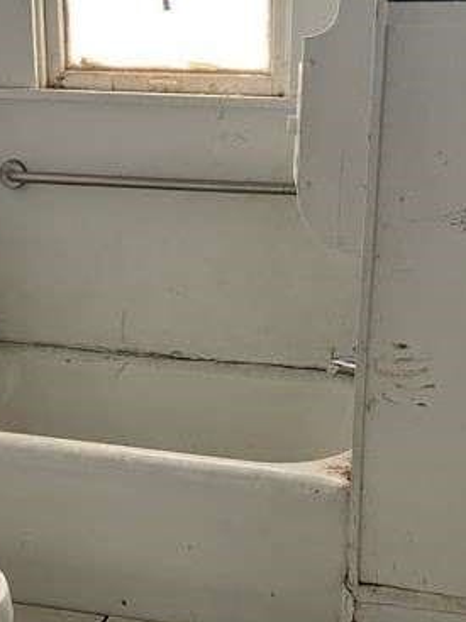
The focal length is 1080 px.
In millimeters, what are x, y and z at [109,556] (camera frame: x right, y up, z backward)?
(-279, -554, -2385)

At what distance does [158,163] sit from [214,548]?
3.51 ft

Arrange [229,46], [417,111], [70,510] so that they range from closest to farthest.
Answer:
[417,111] < [70,510] < [229,46]

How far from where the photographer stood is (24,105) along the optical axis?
115 inches

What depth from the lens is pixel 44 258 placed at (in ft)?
9.88

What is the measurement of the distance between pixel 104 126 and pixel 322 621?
4.60 feet

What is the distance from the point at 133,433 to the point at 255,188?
751mm

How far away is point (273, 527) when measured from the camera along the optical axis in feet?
7.42

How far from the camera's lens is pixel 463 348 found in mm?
2089

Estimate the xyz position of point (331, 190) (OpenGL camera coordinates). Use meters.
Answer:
(0.19, 0.23, -2.15)

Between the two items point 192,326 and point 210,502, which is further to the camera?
point 192,326

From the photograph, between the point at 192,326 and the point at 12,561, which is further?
the point at 192,326

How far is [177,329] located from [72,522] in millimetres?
753

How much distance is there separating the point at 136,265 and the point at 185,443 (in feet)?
1.66

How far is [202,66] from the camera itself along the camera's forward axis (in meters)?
2.84

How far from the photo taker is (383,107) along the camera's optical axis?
2015 millimetres

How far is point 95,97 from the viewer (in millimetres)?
2840

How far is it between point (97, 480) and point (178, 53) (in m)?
1.17

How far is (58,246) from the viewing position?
2993mm

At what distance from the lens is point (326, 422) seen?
2.80 meters

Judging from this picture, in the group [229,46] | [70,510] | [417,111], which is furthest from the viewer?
[229,46]

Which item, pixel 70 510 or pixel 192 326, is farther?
pixel 192 326

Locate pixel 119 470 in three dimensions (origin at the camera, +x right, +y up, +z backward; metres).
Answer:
(-0.25, -0.35, -2.32)
